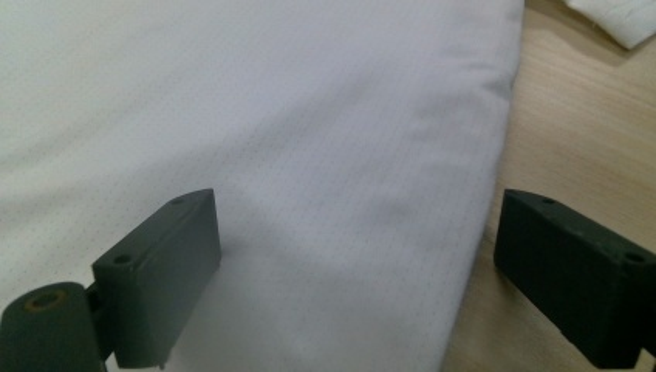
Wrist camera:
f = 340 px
Tell which is farther away: point (505, 174) or the shirt near (480, 202).
Options: the shirt near (480, 202) | point (505, 174)

point (505, 174)

If I drew a straight line from the shirt near (480, 202) to point (571, 137), how long would it be?
Options: 3.0 centimeters | 1.5 centimeters | 5.9 centimeters | 11.9 centimeters

5.9 centimeters

Where along the depth axis is point (571, 137), counting from the camera?
Options: 12.2 centimeters | 23.5 centimeters

12.2 centimeters

Between point (460, 177) and point (505, 174), how far is it?
Options: 4.5 centimeters | 2.9 centimeters

2.9 centimeters

